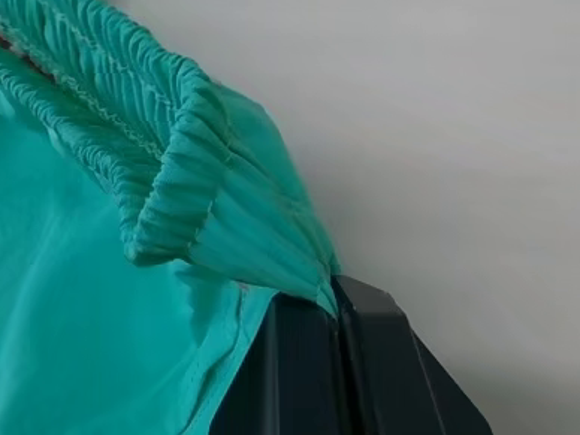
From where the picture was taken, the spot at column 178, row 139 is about 79 mm away.
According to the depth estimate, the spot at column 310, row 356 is 69 mm from the camera.
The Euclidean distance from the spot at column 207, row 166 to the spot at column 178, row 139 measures 5 mm.
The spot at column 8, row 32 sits 111 mm from the camera.
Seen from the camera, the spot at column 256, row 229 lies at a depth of 82 mm.
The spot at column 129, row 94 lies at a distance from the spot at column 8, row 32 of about 38 mm.
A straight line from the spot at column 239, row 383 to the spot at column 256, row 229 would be 22 mm long.
